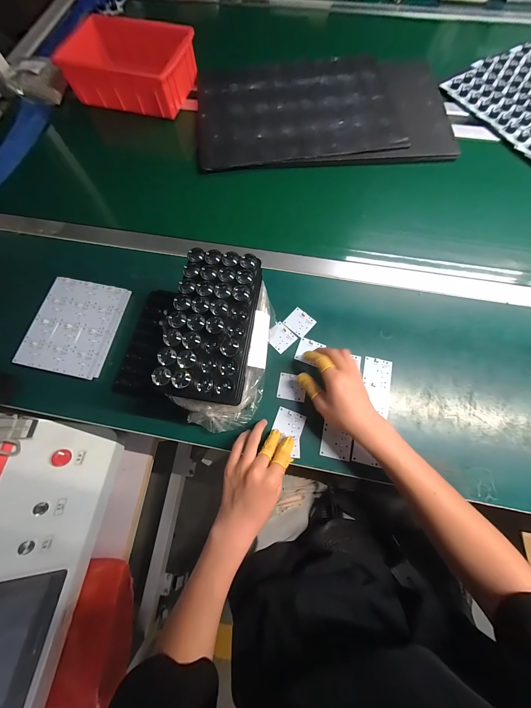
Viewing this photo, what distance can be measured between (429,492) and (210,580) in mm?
283

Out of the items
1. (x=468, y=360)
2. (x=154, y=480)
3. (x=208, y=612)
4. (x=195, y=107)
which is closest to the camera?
(x=208, y=612)

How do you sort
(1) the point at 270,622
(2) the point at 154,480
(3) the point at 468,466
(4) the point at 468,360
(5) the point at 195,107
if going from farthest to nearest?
(2) the point at 154,480 > (5) the point at 195,107 > (4) the point at 468,360 > (3) the point at 468,466 > (1) the point at 270,622

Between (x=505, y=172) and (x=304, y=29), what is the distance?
81.7cm

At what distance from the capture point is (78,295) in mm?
462

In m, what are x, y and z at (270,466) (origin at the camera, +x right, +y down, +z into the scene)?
(0.006, 0.150, 0.326)

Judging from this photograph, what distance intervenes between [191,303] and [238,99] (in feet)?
2.13

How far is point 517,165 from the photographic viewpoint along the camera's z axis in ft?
1.82

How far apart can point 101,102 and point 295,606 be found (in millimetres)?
1100

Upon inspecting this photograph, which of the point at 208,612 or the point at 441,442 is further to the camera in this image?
the point at 441,442

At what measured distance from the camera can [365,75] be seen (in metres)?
0.63

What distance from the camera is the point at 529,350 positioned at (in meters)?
0.42

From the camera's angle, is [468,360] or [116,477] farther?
[116,477]

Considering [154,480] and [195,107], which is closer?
[195,107]

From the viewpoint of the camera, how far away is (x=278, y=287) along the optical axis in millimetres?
473

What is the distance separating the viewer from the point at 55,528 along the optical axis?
45.0cm

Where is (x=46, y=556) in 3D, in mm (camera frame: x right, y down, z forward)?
(-391, 362, 434)

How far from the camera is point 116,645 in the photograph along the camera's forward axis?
1.642 ft

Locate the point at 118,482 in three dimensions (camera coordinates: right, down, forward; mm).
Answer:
(-331, 290, 549)

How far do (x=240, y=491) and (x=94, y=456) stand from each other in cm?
37.1

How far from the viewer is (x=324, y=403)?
1.140ft

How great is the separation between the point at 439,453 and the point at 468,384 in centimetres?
13.0

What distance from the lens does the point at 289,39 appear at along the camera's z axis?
819mm
